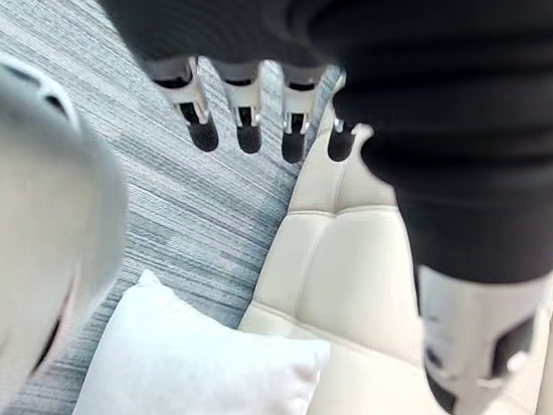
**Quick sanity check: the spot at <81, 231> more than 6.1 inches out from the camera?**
No

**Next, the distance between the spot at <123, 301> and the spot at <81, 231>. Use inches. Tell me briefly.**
The spot at <81, 231> lies at a distance from the spot at <123, 301> of about 14.9 inches.

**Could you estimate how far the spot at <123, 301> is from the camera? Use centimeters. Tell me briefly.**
The spot at <123, 301> lies at roughly 44.1 centimeters from the camera.

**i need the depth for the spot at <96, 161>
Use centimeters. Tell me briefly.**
From the lens, the spot at <96, 161> is about 13.5 centimeters away.

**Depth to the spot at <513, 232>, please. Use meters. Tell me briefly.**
The distance between the lens and the spot at <513, 232> is 0.044 meters.

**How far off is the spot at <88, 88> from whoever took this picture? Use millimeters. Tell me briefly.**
The spot at <88, 88> sits 456 millimeters from the camera.

